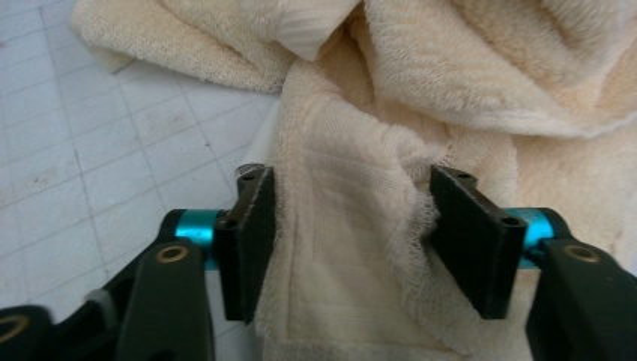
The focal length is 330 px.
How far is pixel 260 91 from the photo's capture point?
13.9 cm

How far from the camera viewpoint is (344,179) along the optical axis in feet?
0.30

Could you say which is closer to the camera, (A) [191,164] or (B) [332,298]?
(B) [332,298]

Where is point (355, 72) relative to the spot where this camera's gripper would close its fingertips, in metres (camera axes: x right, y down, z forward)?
(0.005, -0.045, 0.004)

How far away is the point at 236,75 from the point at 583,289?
128 mm

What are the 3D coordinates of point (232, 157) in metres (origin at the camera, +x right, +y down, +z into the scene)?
(-0.032, -0.009, 0.123)

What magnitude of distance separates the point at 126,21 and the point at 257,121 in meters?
0.06

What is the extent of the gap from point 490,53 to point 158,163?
0.384ft

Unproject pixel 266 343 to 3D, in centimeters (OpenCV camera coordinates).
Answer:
(-1.5, 4.6, 9.2)

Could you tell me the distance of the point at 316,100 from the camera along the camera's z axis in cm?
9.9

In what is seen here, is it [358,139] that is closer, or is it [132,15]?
[358,139]

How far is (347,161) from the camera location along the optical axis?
0.09 metres

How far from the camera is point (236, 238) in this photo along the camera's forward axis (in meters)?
0.07

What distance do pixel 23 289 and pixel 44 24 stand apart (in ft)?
0.45

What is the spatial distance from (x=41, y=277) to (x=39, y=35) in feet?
0.42

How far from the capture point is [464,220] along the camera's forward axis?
0.254 ft

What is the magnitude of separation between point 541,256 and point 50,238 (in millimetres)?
145

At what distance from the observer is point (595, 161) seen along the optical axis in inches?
4.58

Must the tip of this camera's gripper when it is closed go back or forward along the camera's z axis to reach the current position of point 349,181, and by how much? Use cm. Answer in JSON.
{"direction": "back", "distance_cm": 2.1}

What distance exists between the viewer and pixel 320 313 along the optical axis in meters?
0.09

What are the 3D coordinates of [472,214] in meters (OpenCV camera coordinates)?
(0.035, 0.008, 0.074)

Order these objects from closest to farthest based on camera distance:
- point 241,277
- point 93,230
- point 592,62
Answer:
point 241,277
point 592,62
point 93,230

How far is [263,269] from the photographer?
0.08m

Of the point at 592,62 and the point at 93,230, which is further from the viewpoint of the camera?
the point at 93,230

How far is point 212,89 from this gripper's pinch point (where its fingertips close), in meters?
0.08

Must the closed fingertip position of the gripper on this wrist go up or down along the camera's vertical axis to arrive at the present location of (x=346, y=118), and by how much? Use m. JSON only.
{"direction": "up", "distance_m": 0.024}

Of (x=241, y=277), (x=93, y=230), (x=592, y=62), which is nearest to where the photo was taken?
(x=241, y=277)
